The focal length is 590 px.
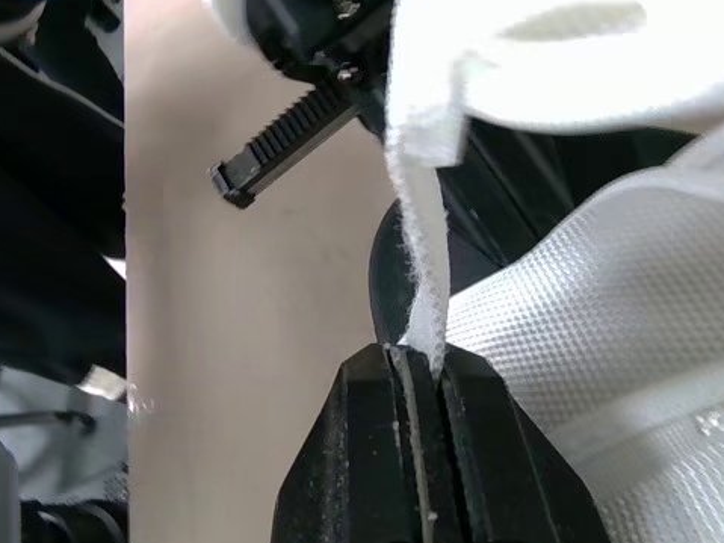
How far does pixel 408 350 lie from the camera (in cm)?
8.0

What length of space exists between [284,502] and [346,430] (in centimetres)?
1.0

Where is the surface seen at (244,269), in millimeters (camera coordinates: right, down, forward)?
(-43, 0, 212)

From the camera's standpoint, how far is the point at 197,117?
0.870 feet

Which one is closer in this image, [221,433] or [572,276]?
[572,276]

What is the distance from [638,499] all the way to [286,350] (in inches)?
4.86

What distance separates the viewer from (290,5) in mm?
119

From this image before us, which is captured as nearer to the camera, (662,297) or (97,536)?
(662,297)

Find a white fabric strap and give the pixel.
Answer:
(425, 239)

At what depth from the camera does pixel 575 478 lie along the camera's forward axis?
6.3 cm

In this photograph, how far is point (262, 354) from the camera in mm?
192

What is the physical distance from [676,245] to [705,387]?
2.4cm

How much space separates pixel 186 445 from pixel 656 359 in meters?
0.155

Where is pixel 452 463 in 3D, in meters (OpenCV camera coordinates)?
(0.010, 0.021, 0.063)

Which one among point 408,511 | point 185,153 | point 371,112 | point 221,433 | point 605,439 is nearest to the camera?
point 408,511

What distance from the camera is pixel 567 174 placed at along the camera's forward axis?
0.112 meters

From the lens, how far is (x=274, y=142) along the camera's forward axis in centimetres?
15.8

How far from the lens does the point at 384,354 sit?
7.9 cm
